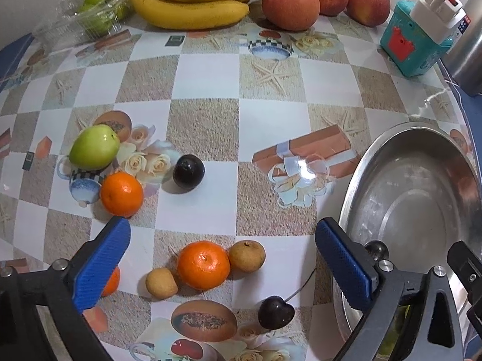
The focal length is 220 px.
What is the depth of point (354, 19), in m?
0.261
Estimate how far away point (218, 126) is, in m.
0.203
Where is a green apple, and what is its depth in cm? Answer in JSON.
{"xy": [94, 147], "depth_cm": 17.2}
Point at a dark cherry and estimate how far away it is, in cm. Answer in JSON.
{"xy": [274, 311], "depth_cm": 12.7}
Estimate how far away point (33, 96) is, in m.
0.244
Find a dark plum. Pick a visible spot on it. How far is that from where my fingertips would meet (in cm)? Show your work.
Where the fingertips would meet: pixel (220, 209), depth ≈ 13.1 cm
Dark plum: pixel (188, 170), depth ≈ 16.8 cm
Forward = object depth - fingertip depth = 16.8 - 13.1 = 3.7 cm
Right of the fingertips ≈ -2.4 cm
Down from the fingertips ≈ -2.0 cm
Total distance = sqrt(forward^2 + right^2 + down^2) = sqrt(3.7^2 + (-2.4)^2 + (-2.0)^2) = 4.8 cm
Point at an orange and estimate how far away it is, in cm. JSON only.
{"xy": [122, 194], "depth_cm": 15.7}
